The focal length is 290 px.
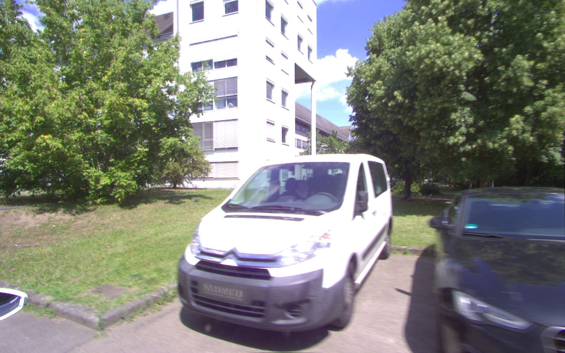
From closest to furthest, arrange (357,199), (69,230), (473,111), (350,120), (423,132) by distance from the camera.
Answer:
(357,199), (69,230), (473,111), (423,132), (350,120)

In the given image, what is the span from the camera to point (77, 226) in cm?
720

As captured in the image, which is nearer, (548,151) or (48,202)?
(548,151)

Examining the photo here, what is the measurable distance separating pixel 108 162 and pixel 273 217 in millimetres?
10113

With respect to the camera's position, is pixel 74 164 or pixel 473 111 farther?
pixel 473 111

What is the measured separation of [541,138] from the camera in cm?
859

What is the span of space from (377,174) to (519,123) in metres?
6.53

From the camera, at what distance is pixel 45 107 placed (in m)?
7.28

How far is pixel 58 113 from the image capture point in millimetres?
6967

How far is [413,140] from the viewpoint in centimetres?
1360

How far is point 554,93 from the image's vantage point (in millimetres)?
8158

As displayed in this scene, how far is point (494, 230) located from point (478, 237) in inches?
9.2

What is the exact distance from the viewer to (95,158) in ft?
31.7

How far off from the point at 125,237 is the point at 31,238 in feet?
6.73

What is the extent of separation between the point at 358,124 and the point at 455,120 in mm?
10644

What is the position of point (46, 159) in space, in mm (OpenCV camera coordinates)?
(-6962, -629, 8513)

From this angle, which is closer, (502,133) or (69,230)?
(69,230)

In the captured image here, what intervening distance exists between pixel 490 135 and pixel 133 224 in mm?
10935

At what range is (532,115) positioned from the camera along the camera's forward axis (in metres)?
8.49

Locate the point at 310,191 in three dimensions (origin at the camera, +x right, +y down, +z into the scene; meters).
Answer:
(0.44, 0.16, 4.69)

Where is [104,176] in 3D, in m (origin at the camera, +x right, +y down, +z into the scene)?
(-5.74, -0.16, 9.33)

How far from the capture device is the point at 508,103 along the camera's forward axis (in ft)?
29.3

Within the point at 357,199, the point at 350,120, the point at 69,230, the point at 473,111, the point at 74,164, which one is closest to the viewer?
the point at 357,199
